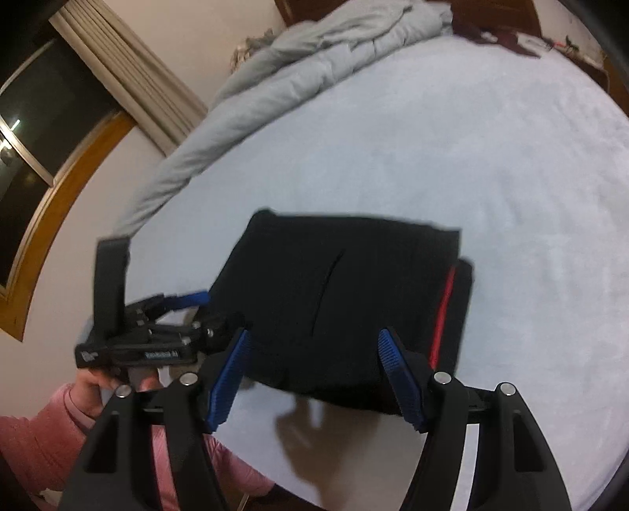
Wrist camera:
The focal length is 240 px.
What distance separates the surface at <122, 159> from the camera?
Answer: 89.0 cm
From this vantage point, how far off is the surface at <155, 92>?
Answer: 83.6 cm
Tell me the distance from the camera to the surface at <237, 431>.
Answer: 22.6 cm
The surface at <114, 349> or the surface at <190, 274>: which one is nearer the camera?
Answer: the surface at <114, 349>
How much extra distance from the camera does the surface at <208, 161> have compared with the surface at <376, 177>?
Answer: 29.6 cm
